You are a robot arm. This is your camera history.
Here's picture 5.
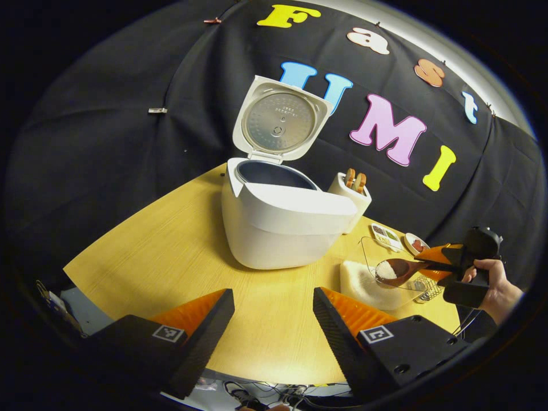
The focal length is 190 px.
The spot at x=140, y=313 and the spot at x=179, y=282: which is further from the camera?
the spot at x=179, y=282
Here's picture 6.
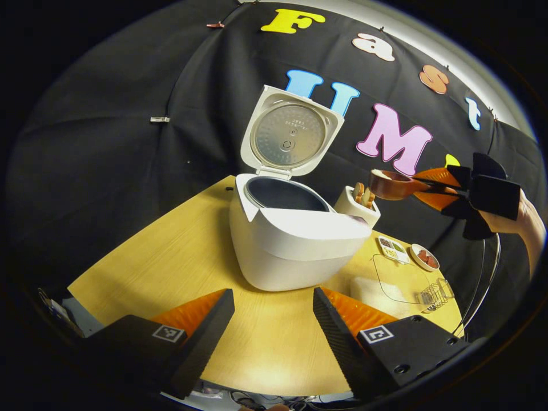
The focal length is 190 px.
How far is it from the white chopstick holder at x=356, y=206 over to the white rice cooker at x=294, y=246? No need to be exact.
approx. 352 mm
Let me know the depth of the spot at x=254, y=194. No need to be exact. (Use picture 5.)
approx. 252 mm
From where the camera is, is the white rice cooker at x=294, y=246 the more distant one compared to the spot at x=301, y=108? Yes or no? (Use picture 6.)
no
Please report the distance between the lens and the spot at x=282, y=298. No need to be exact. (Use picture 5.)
approx. 309 mm
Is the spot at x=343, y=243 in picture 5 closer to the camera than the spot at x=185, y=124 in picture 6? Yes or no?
yes
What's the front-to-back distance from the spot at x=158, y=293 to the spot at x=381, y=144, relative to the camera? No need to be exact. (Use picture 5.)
approx. 478 mm
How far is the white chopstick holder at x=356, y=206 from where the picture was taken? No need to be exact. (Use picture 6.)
approx. 507 mm
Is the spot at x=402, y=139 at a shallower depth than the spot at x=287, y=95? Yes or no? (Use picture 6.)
no
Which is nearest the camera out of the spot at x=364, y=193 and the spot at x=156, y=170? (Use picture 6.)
the spot at x=364, y=193
